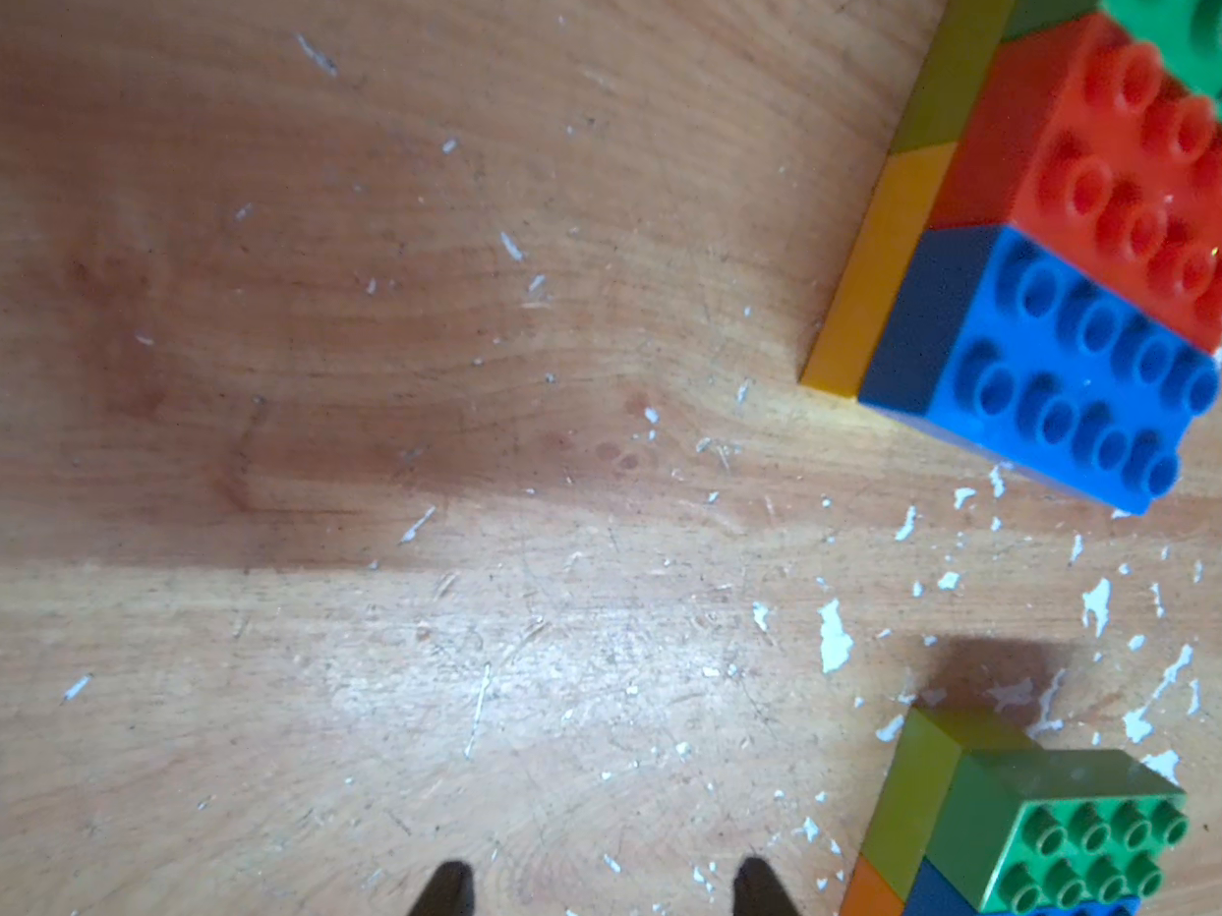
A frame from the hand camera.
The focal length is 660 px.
Prompt: which one is more distant the lime-green six-stud plastic brick at pixel (1054, 831) or the orange brick at pixel (870, 905)
Response: orange brick

Prompt: Could you tell me how long the lime-green six-stud plastic brick at pixel (1054, 831) is in the real world, in mm?
Response: 70

